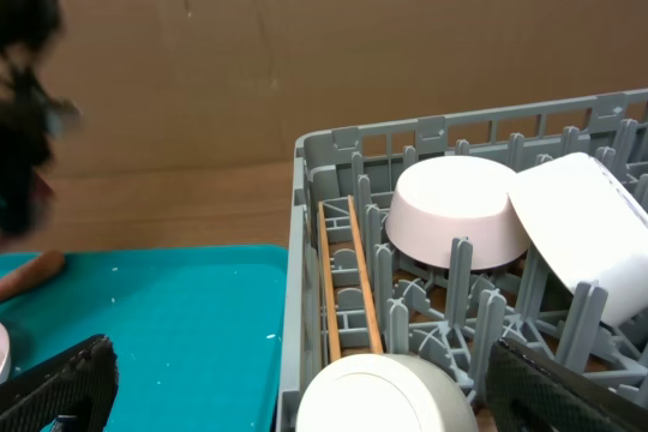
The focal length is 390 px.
Q1. The white bowl at (600, 241) on the left side of the tool?
A1. no

Q2. fingertips—the grey dish rack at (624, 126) distance in cm? Don't use digits.
A2. forty-five centimetres

Q3. How far in front of the end effector tip, along its axis, is the teal tray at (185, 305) in cm? Don't use digits.
A3. twenty-three centimetres

Q4. Distance from the jaw tips to the white bowl at (600, 241) along the approach axis in cm? Don't use digits.
A4. twelve centimetres

Q5. Based on this wrist cam shot, is the teal tray left of where the TCP is now?
A5. yes

